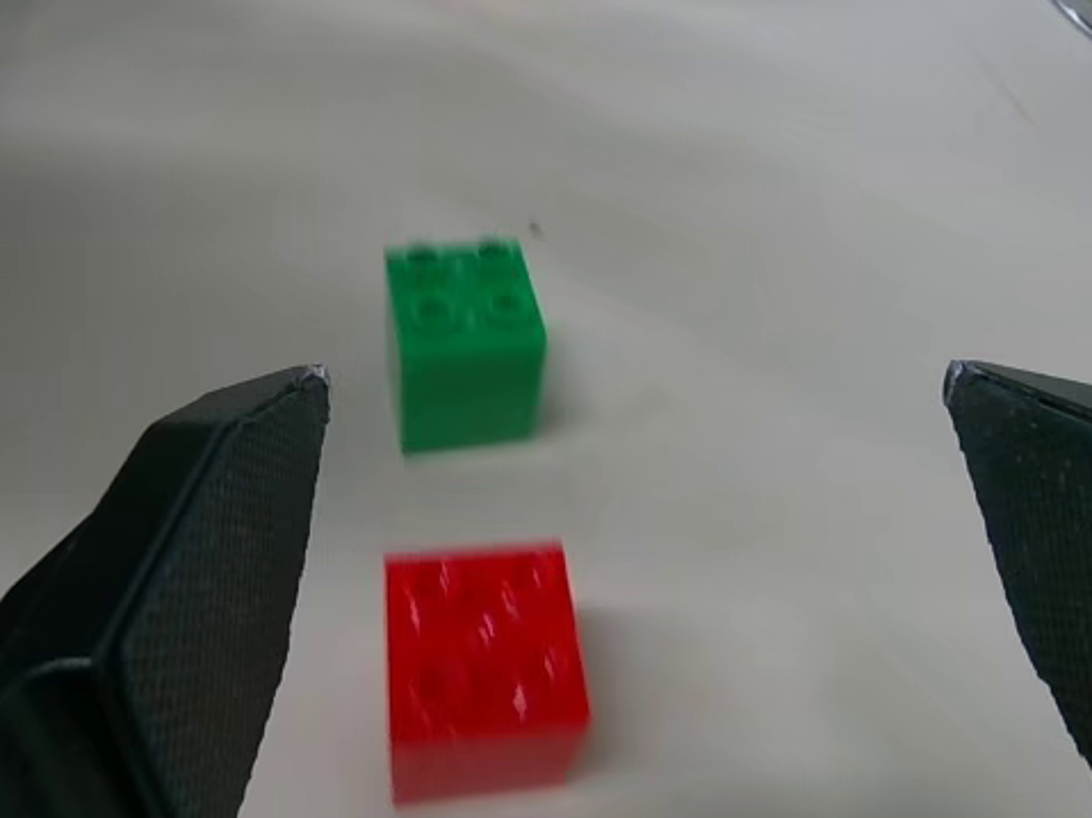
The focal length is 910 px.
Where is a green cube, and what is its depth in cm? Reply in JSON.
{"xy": [466, 340], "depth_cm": 18.7}
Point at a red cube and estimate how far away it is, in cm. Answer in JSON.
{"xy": [484, 668], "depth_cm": 14.0}
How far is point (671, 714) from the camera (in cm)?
16.9
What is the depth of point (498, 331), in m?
0.189
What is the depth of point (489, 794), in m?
0.154
